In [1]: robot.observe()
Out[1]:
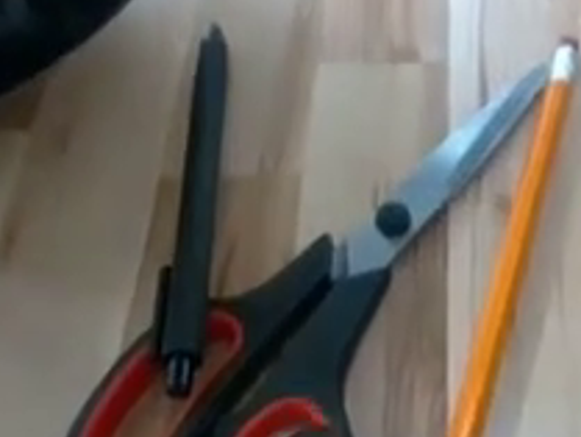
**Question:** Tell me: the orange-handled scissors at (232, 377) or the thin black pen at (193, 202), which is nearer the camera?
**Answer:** orange-handled scissors

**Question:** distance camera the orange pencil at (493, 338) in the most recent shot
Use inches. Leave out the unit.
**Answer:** 9.1

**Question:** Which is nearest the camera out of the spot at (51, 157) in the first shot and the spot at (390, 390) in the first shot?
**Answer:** spot at (390, 390) in the first shot

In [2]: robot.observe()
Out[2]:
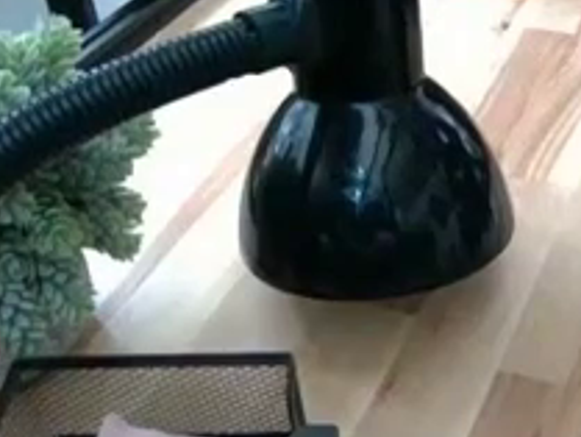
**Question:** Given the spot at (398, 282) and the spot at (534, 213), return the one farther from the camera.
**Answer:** spot at (534, 213)

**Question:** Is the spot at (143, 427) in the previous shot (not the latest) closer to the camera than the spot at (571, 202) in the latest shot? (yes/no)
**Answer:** yes

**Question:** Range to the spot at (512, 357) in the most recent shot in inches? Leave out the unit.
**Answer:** 15.1

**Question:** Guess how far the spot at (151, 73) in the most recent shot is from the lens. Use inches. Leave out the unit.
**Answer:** 13.6

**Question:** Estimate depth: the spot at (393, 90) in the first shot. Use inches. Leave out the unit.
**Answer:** 11.8

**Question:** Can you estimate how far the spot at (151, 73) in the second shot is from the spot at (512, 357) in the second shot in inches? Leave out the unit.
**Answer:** 7.4

